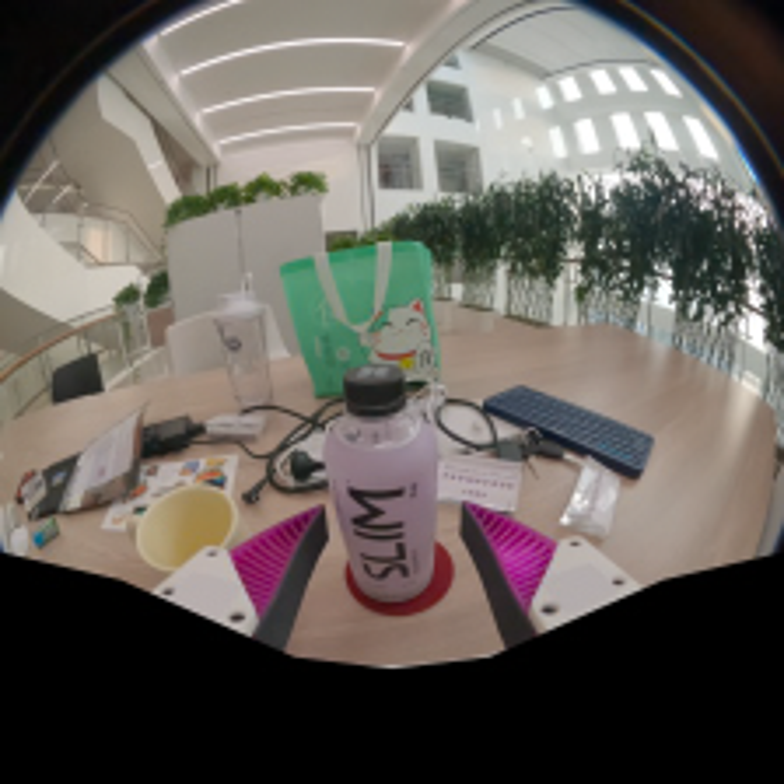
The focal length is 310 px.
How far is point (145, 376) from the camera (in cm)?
246.9
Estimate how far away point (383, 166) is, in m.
5.19
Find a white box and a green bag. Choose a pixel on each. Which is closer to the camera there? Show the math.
White box: pixel (236, 425), depth ~ 43.5 cm
Green bag: pixel (362, 299), depth ~ 48.5 cm
Depths: 43.5 < 48.5
Closer to the camera: white box
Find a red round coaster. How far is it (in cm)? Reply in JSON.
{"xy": [351, 589], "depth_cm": 20.3}
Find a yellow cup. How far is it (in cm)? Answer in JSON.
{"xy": [183, 526], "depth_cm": 18.7}
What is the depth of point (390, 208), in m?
5.55
